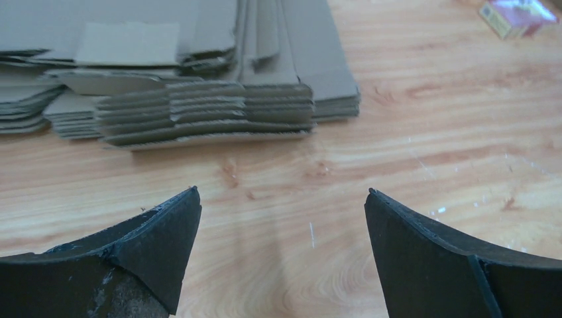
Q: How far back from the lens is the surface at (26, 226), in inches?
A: 9.4 in.
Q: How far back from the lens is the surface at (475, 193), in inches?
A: 11.4 in.
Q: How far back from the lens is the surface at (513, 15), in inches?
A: 16.7 in.
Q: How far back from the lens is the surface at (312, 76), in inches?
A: 12.5 in.
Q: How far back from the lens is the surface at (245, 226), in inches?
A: 10.0 in.
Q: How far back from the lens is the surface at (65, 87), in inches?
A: 11.0 in.
